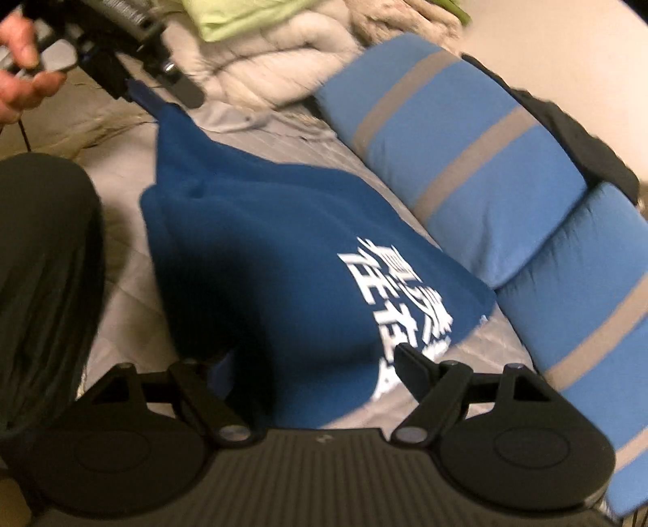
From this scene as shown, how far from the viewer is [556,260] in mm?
373

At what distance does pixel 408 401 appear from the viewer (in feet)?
0.847

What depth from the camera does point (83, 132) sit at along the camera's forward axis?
365 mm

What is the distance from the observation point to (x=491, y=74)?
439 millimetres

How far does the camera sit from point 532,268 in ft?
1.330

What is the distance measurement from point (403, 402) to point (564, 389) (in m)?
0.346

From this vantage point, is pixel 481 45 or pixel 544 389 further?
pixel 481 45

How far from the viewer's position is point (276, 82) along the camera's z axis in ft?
1.640

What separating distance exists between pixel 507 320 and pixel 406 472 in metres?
0.469

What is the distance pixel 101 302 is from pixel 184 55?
492mm

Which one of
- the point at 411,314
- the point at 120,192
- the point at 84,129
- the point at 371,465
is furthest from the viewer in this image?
the point at 84,129

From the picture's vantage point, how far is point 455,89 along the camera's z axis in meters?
0.460

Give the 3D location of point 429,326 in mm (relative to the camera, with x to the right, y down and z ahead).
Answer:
(87, 43, 236)

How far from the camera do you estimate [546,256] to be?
15.30 inches

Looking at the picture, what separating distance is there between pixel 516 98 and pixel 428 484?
61.6 cm

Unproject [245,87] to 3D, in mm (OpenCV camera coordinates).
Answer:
(-149, -359, 485)

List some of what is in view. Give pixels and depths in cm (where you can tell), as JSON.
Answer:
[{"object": "dark-clothed limb", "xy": [45, 263]}, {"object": "white lettering", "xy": [411, 292], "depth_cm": 24.1}]

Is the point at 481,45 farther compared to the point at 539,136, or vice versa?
the point at 481,45
